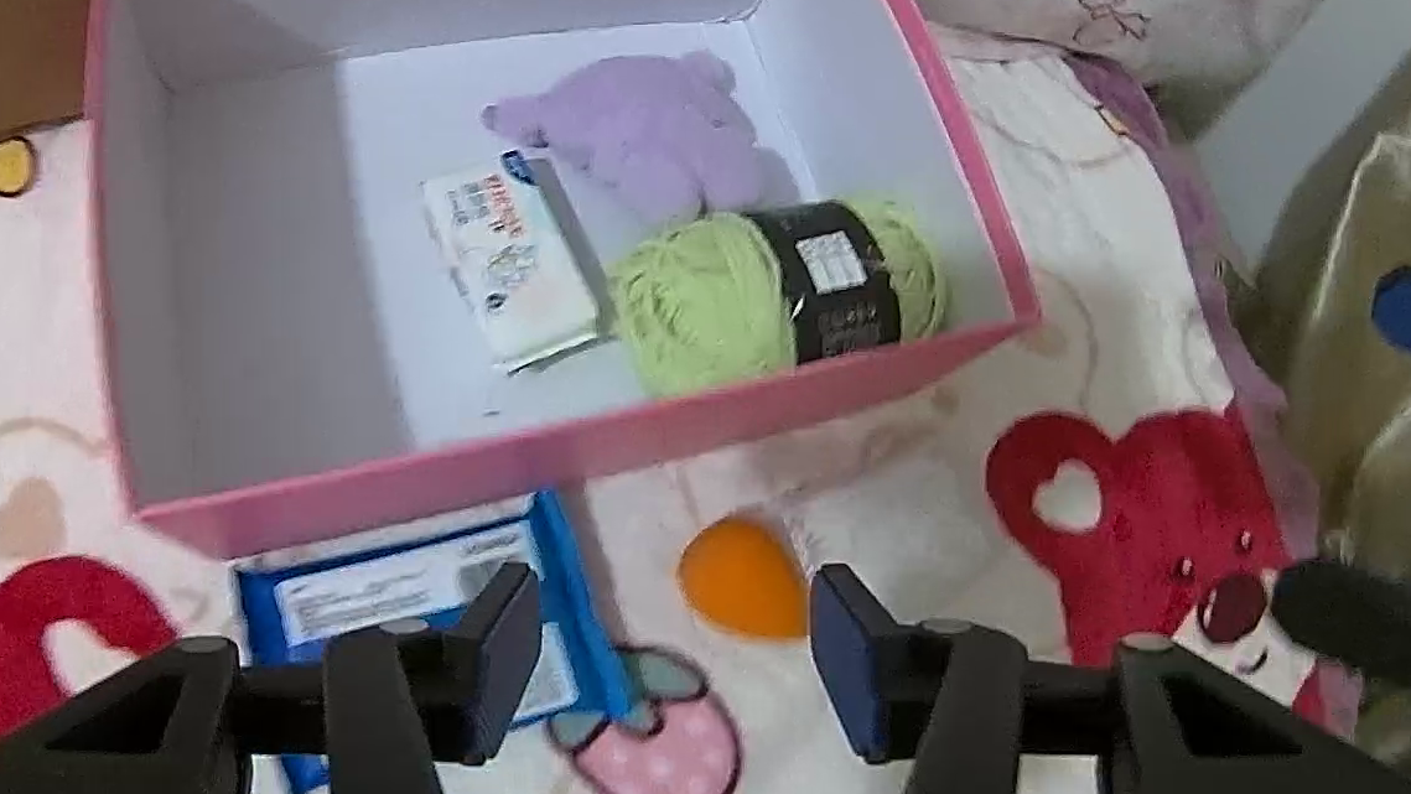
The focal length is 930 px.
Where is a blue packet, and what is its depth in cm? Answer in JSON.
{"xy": [409, 596], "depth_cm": 30.5}
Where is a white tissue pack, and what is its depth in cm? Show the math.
Pixel: (509, 257)
Edges: (459, 289), (564, 236)
Apparent size = √((564 − 459)² + (289 − 236)²) = 118 px
True size ≈ 4.5 cm
Depth = focal length × true size / apparent size = 930 × 4.5 / 118 = 35.5 cm
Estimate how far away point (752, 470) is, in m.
0.369
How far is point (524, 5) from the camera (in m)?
0.378
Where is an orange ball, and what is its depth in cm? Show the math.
Pixel: (737, 582)
Edges: (741, 513), (741, 639)
Apparent size = 639 − 513 = 126 px
True size ≈ 4.9 cm
Depth = focal length × true size / apparent size = 930 × 4.9 / 126 = 36.2 cm
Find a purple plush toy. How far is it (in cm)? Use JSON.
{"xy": [644, 126], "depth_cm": 35.1}
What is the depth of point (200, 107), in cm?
34.9
